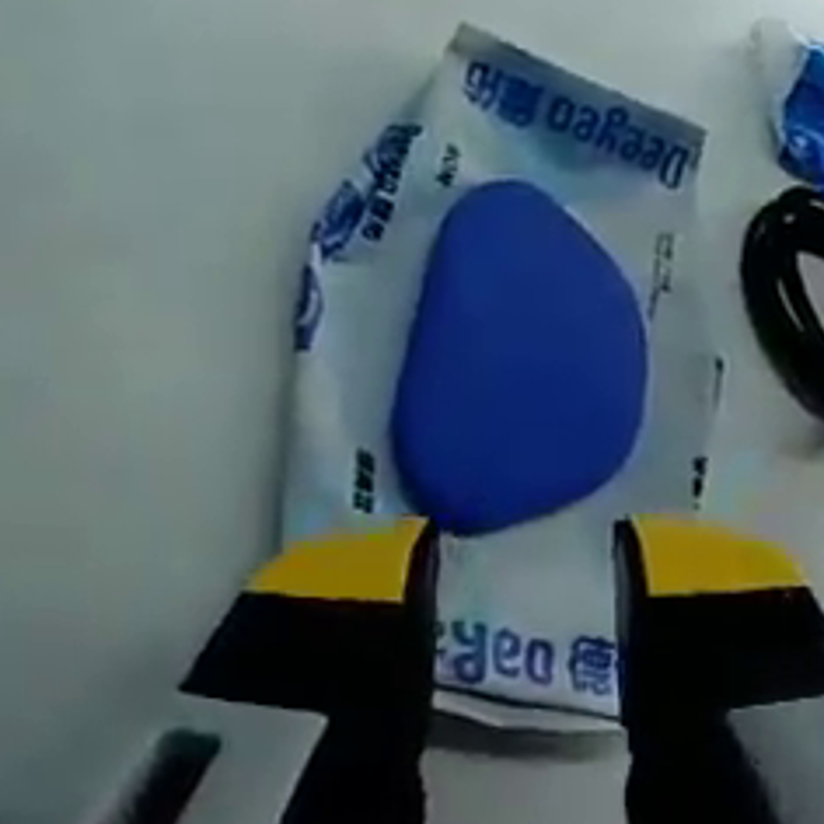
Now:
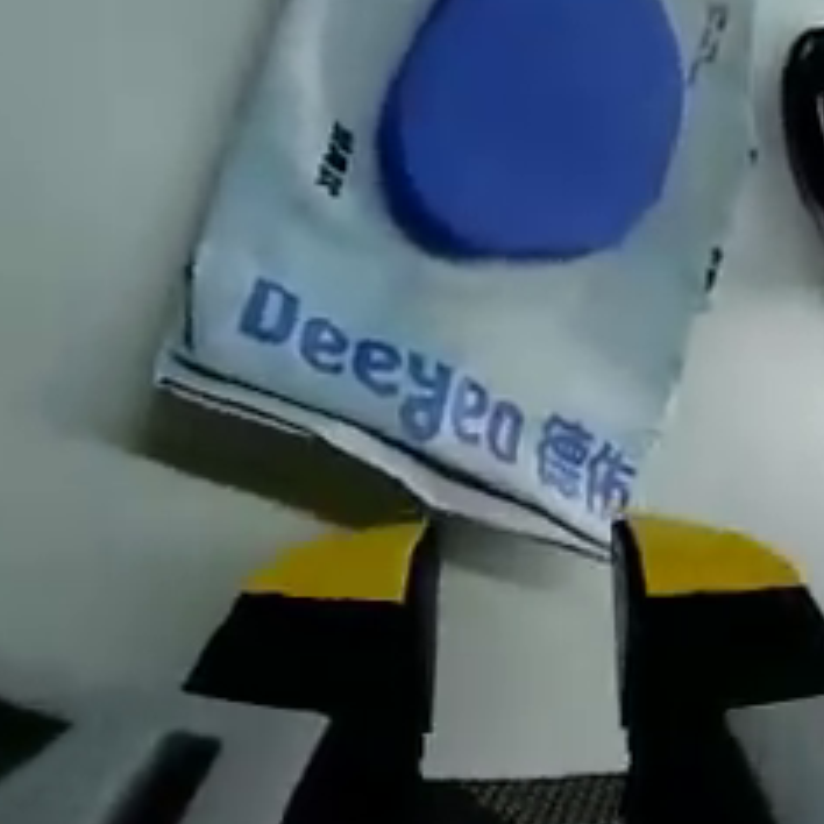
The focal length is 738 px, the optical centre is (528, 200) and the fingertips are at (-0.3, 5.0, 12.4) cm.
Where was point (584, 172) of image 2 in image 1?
[569, 429]
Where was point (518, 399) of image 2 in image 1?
[546, 634]
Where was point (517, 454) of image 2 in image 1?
[552, 674]
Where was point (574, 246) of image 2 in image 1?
[572, 493]
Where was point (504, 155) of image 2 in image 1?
[501, 436]
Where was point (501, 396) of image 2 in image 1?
[531, 635]
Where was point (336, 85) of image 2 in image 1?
[352, 419]
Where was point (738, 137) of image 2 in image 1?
[703, 354]
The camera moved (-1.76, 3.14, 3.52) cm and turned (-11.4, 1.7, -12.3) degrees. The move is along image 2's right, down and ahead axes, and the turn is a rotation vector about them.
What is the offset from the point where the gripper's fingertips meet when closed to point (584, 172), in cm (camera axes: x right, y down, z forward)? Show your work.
In image 1: (569, 429)
Lens distortion: too large to triangulate
Depth by eye ~ 17.2 cm
Right of the camera = (x - centre x) * depth / focal length = (584 - 528) * 17.2 / 738 = 1.3 cm
Down from the camera = (y - centre y) * depth / focal length = (172 - 200) * 17.2 / 738 = -0.7 cm
From the fingertips = (right, down, depth) - fingertips = (1.3, -0.7, 17.2) - (-0.3, 5.0, 12.4) = (1.6, -5.7, 4.8) cm
Would closing now pinch that exact spot? no
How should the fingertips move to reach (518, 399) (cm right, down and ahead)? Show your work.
In image 1: (546, 634)
Lens distortion: too large to triangulate
Depth by eye ~ 13.6 cm
Right of the camera = (x - centre x) * depth / focal length = (518 - 528) * 13.6 / 738 = -0.2 cm
Down from the camera = (y - centre y) * depth / focal length = (399 - 200) * 13.6 / 738 = 3.7 cm
From the fingertips = (right, down, depth) - fingertips = (-0.2, 3.7, 13.6) - (-0.3, 5.0, 12.4) = (0.1, -1.3, 1.2) cm
Would closing now pinch that exact spot? maybe
